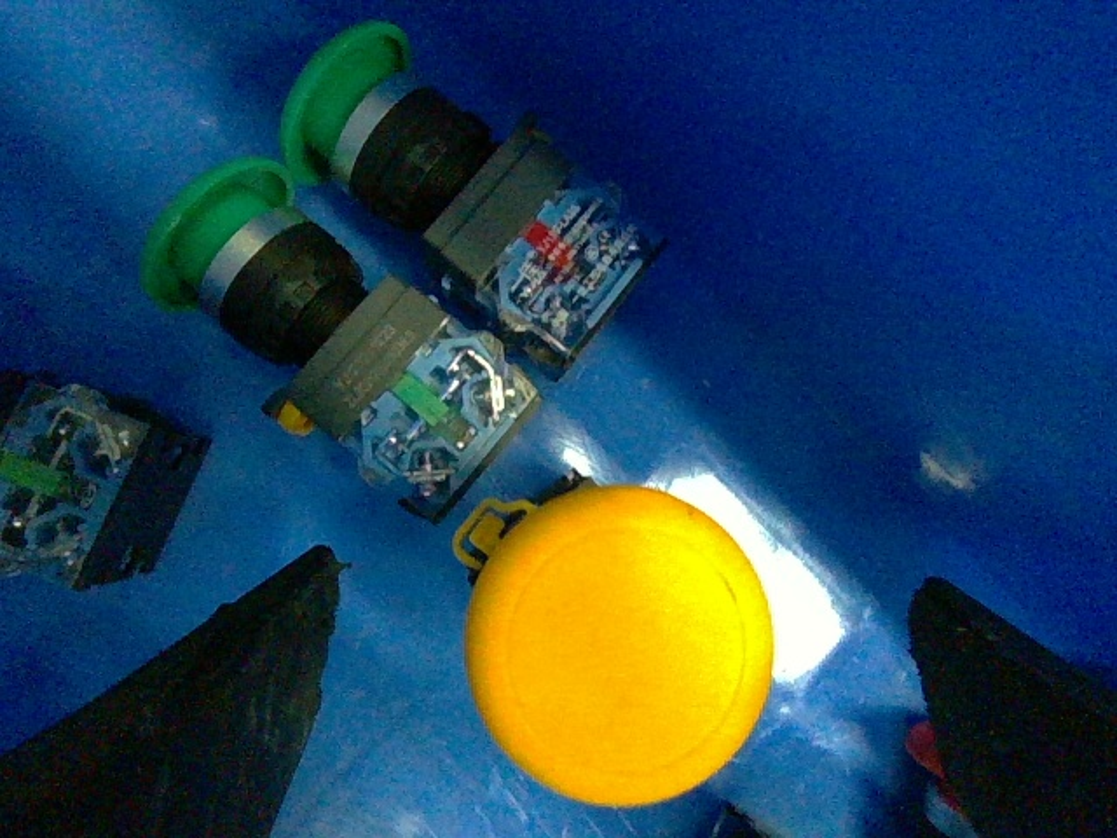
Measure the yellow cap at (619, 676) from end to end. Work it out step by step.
Real size: about 3.7 cm
Edge pixels: (619, 487), (619, 803)
Size in the image = 803 - 487 = 316 px
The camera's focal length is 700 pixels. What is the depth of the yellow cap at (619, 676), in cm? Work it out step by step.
Distance = focal length * real size / size in the image = 700 * 3.7 / 316 = 8.2 cm
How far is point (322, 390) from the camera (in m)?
0.131
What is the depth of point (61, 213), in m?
0.161
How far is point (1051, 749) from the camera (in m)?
0.076
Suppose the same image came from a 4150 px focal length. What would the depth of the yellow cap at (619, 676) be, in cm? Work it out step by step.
Distance = focal length * real size / size in the image = 4150 * 3.7 / 316 = 48.6 cm
